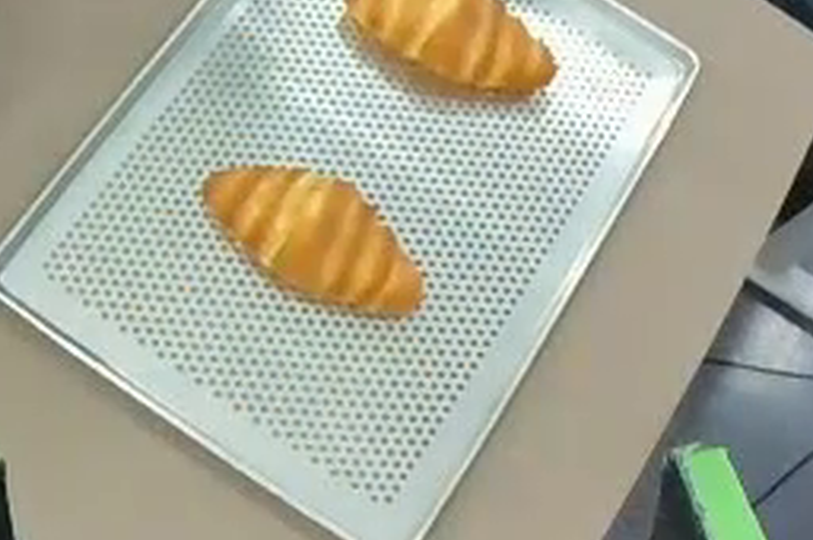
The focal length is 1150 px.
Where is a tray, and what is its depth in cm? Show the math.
Location: (239, 370)
Edge pixels: (157, 56), (554, 320)
Span in pixels = sqrt((554 - 157)^2 + (320 - 56)^2) = 477 px
True span: about 30.8 cm
Distance from the camera = focal length * true span / span in pixels = 1150 * 30.8 / 477 = 74.3 cm
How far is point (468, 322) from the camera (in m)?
0.70
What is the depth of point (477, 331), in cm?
69.7
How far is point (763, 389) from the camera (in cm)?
160.0
